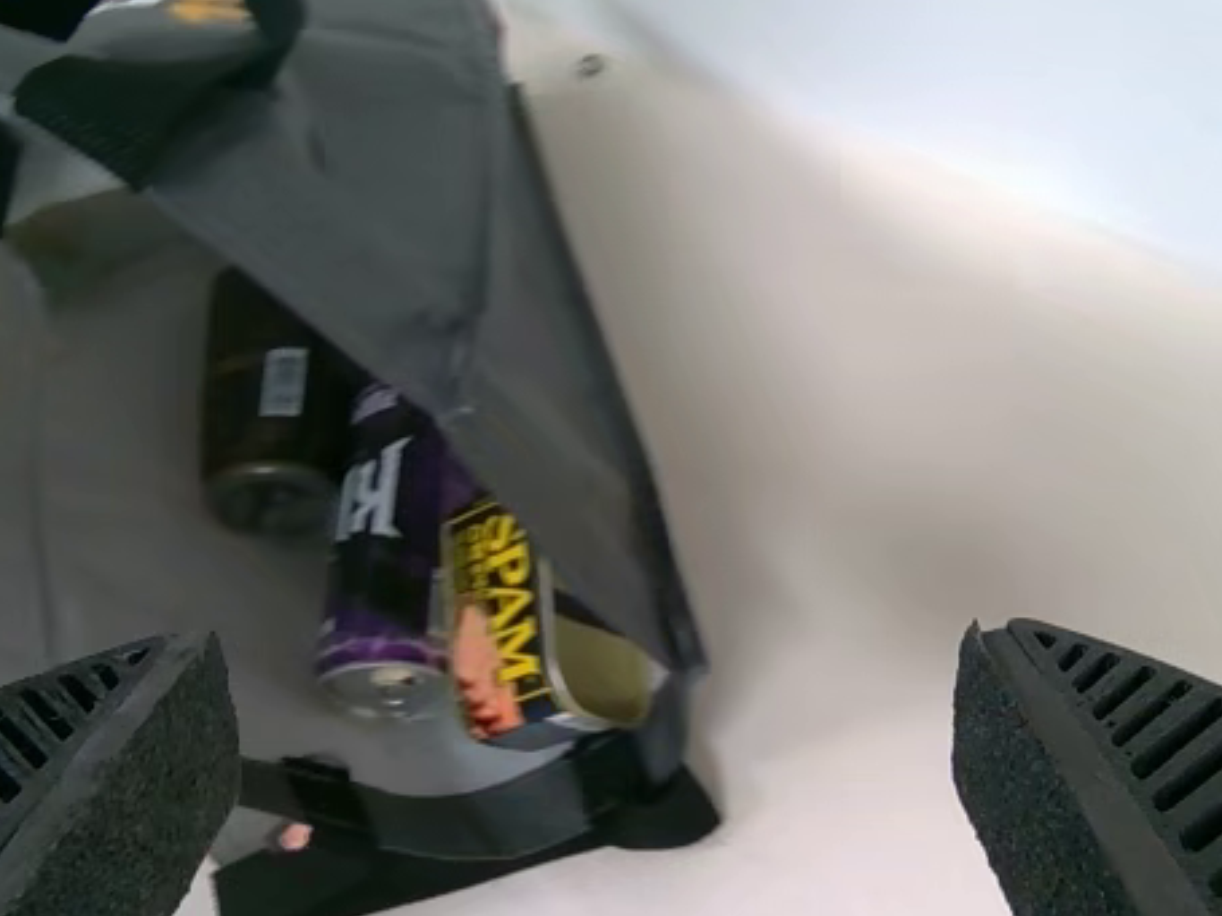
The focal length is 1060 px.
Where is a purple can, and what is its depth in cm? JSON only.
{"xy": [380, 643], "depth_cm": 36.6}
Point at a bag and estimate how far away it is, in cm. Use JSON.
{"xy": [38, 178], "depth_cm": 22.5}
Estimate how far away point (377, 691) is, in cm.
37.8
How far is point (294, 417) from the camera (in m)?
0.427
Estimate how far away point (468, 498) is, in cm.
39.5
